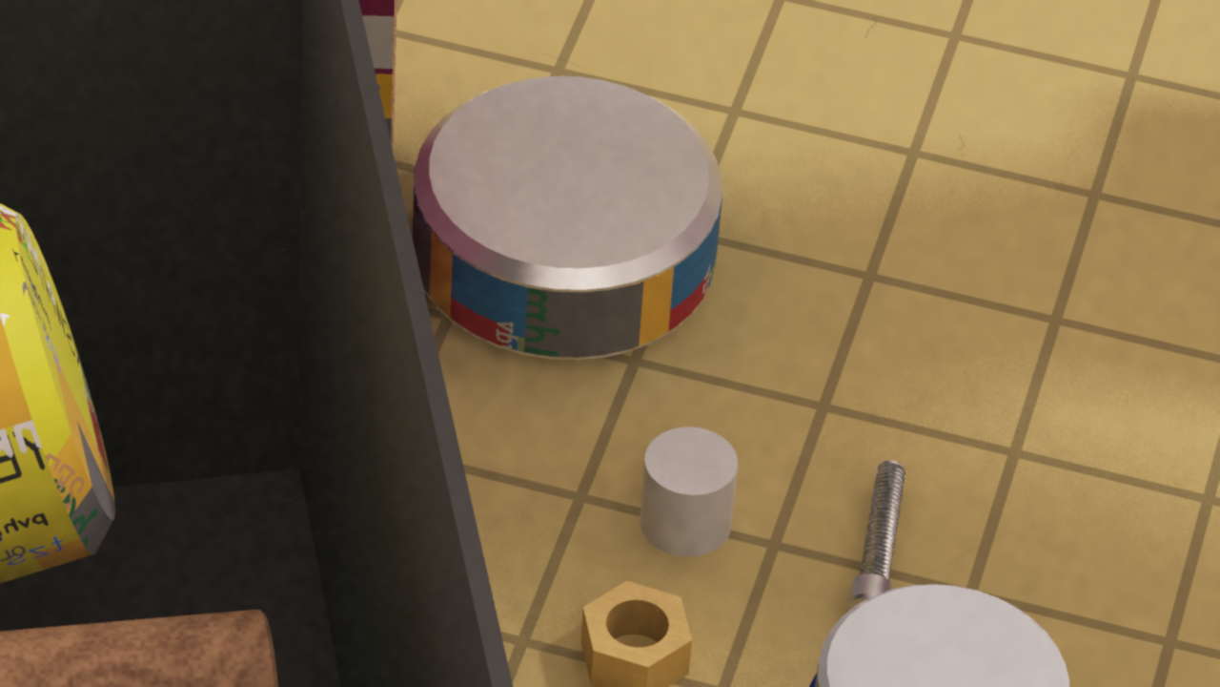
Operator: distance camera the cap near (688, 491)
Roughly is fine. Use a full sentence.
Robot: Relative to the camera, the cap near (688, 491) sits at a depth of 4 feet.
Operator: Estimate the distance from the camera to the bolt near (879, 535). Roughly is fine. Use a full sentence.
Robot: In camera coordinates, the bolt near (879, 535) has a depth of 4 feet.
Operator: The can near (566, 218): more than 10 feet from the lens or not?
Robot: no
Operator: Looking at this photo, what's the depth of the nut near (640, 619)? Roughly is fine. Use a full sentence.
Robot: The nut near (640, 619) has a depth from the camera of 4 feet.
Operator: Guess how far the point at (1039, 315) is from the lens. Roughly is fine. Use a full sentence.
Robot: From where the picture was taken, the point at (1039, 315) is about 4 feet away.
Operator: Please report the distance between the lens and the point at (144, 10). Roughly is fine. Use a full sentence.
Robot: From the viewpoint of this photo, the point at (144, 10) is 4 feet away.
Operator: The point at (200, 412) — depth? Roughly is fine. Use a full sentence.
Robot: Along the camera's viewing axis, the point at (200, 412) is 4 feet out.
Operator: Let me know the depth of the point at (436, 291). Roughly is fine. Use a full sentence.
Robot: Measured from the camera, the point at (436, 291) is 4 feet away.
